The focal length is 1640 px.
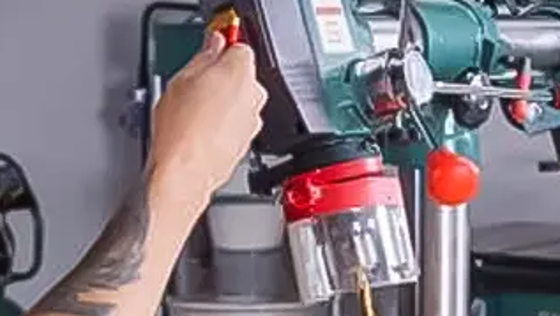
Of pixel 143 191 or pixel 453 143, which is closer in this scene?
pixel 143 191

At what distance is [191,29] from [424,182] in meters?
3.22

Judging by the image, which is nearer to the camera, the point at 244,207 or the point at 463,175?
the point at 463,175

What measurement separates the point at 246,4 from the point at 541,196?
145 inches

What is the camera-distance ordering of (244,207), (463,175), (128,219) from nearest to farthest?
(128,219) → (463,175) → (244,207)

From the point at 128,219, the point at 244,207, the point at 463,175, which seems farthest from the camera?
the point at 244,207

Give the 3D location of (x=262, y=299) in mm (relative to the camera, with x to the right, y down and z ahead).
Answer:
(-49, 392, 4551)

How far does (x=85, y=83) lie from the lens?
5281 millimetres

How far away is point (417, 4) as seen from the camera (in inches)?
57.2

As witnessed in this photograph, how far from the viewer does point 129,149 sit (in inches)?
212

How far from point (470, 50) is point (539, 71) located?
0.54 ft

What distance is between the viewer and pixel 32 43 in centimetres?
511

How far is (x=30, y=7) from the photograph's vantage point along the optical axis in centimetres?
509

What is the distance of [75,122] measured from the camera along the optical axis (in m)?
5.27

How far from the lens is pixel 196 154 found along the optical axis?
3.99ft

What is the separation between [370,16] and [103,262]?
37 cm

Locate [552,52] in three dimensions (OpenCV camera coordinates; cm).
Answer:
(27, -10, 162)

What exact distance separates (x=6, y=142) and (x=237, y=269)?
0.89 meters

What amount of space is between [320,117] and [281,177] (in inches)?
2.8

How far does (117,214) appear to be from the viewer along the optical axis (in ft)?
4.00

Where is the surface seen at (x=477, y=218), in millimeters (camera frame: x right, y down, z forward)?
(599, 182, 4956)

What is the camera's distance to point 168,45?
4794 mm
